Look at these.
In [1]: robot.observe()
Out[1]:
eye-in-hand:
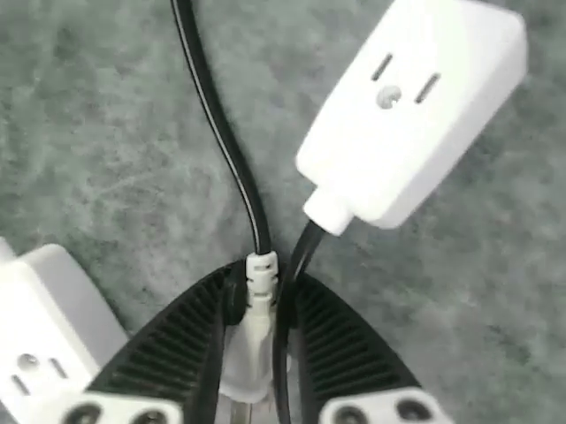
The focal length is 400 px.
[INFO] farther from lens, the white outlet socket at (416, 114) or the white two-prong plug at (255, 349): the white two-prong plug
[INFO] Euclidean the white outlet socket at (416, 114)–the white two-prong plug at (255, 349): 8 centimetres
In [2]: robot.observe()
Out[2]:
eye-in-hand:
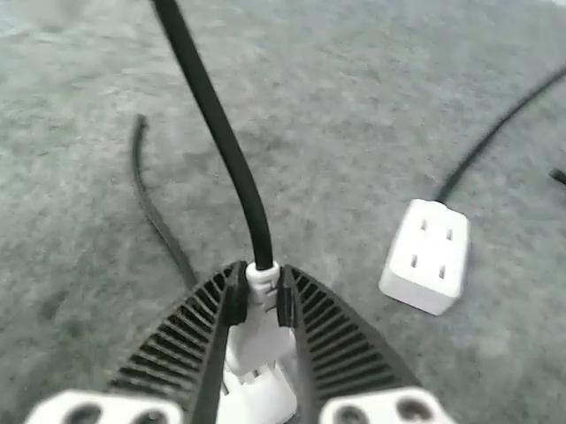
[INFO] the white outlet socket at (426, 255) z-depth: 17 centimetres
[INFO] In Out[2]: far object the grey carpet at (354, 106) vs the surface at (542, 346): the grey carpet at (354, 106)
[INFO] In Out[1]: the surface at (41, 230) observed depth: 11 centimetres
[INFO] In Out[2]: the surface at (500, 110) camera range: 25 centimetres
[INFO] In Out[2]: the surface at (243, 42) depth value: 29 centimetres
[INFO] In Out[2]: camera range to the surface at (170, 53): 27 centimetres
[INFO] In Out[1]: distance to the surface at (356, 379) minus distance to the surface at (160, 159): -3 centimetres
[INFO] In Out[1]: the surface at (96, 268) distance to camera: 12 centimetres
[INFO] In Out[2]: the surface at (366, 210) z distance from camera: 21 centimetres
